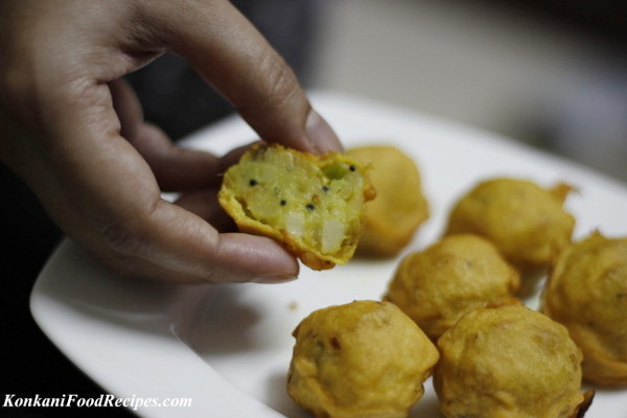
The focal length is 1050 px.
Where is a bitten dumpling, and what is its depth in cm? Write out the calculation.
Position in the image: (300, 202)
Opposite edges: (225, 175), (363, 223)
Size in the image = √((363 − 225)² + (223 − 175)²) = 146 px
True size ≈ 3.9 cm
Distance = focal length × true size ÷ size in the image = 1050 × 3.9 ÷ 146 = 28.0 cm
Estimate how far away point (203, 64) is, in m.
0.279
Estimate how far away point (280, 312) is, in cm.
30.3
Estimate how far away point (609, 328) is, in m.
0.282
